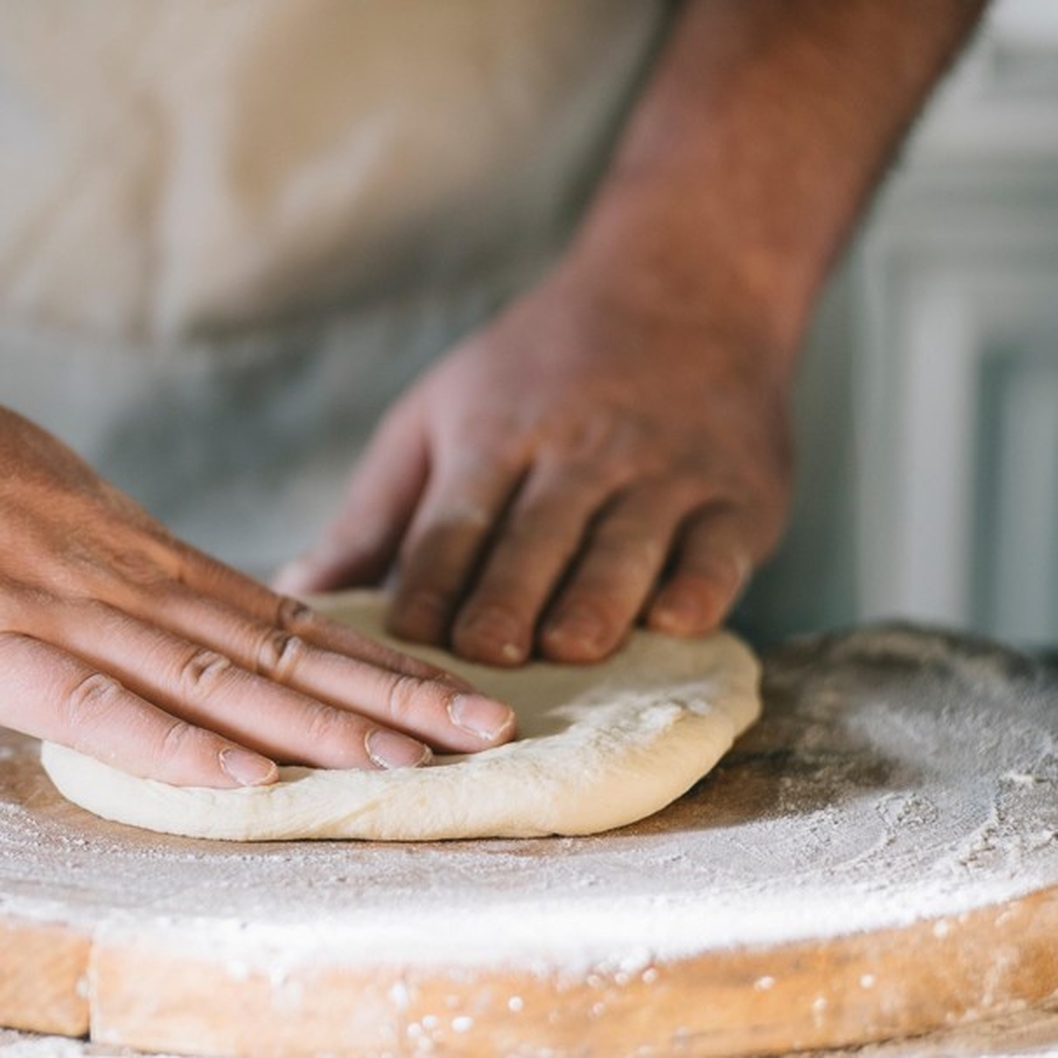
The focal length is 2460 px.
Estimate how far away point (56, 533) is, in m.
0.629
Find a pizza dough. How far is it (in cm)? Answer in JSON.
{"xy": [493, 791], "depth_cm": 57.9}
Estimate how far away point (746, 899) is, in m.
0.530
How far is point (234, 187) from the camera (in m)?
0.857
